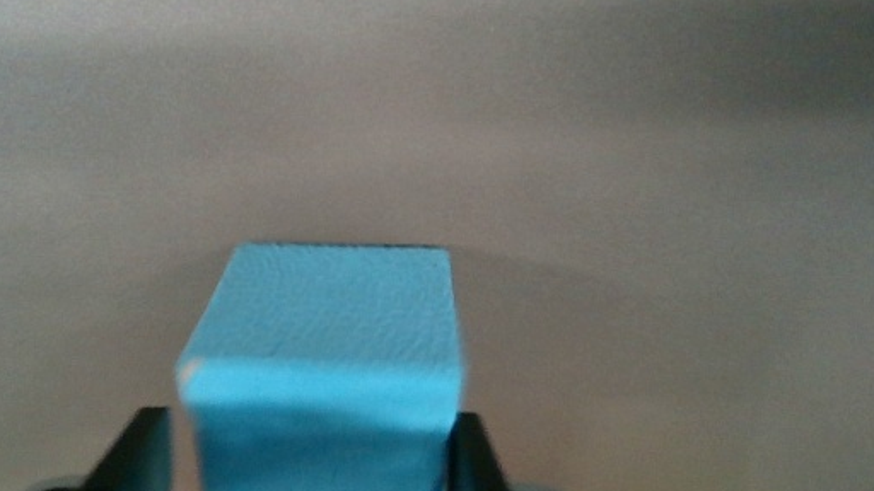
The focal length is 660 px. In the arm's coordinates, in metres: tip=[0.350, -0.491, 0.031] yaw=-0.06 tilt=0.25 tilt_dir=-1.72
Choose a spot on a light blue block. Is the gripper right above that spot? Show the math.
Light blue block: pixel (320, 416)
Spot straight below the gripper: (308, 460)
Error right in the picture ≈ 0.005 m
Error up in the picture ≈ 0.027 m
Picture right, in the arm's axes = (cos(yaw), sin(yaw)) = (cos(-0.06), sin(-0.06)) = (0.998, -0.060)
Picture up, in the arm's axes = (-sin(yaw), cos(yaw)) = (0.060, 0.998)
Move = error right × picture right + error up × picture up = 0.005 × (0.998, -0.060) + 0.027 × (0.060, 0.998) = (0.007, 0.027) m
New position = tip + move = (0.350, -0.491) + (0.007, 0.027) = (0.357, -0.464) m
Length of the move = √(0.007² + 0.027²) = 0.028 m
Lined up (within 0.02 m)? 0.028 ≥ 0.02, so no
